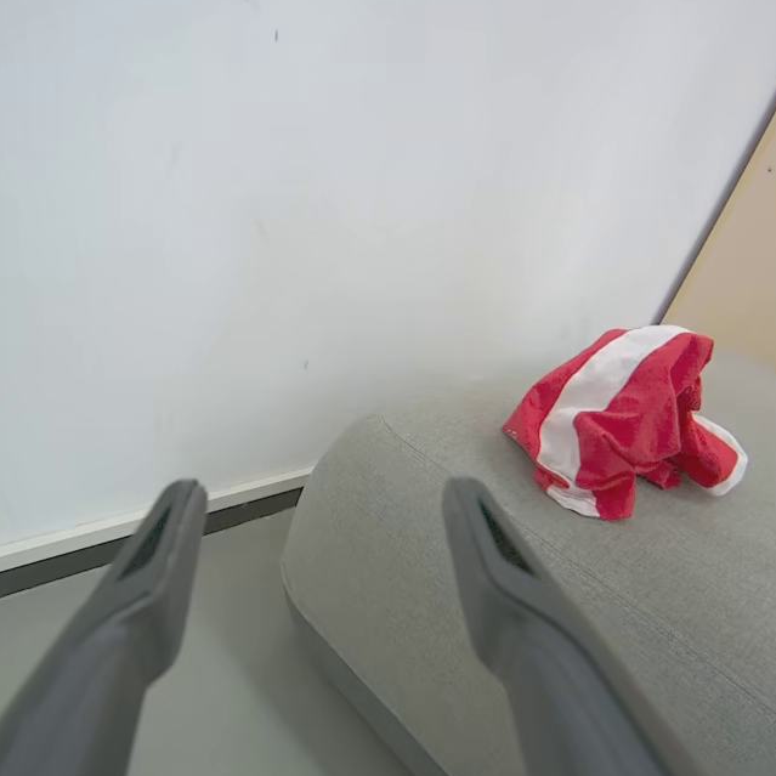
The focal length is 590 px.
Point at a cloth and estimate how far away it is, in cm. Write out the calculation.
Location: (607, 426)
Edge pixels: (529, 454), (700, 402)
Size in pixels = sqrt((700 - 529)^2 + (454 - 402)^2) = 179 px
Real size ≈ 13.6 cm
Depth = focal length * real size / size in pixels = 590 * 13.6 / 179 = 44.8 cm
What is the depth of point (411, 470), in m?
0.513
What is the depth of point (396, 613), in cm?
51.2
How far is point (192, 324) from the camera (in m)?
0.638
